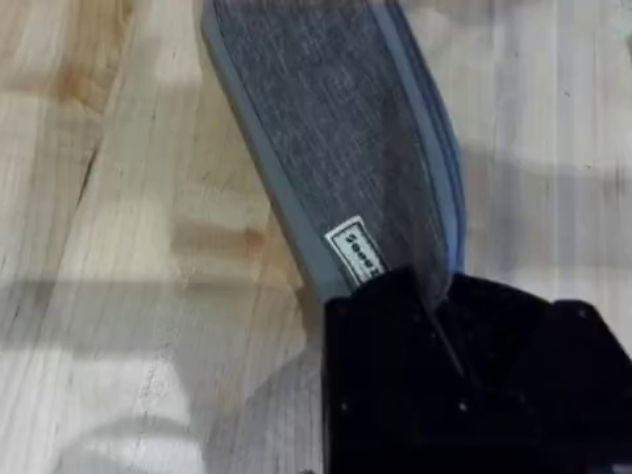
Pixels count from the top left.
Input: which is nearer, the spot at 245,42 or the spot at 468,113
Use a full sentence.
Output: In the depth comparison of the spot at 245,42 and the spot at 468,113, the closer one is the spot at 245,42.
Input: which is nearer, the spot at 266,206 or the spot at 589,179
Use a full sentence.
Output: In the depth comparison of the spot at 266,206 and the spot at 589,179, the closer one is the spot at 266,206.
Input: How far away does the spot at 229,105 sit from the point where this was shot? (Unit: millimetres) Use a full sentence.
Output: Seen from the camera, the spot at 229,105 lies at a depth of 263 millimetres.
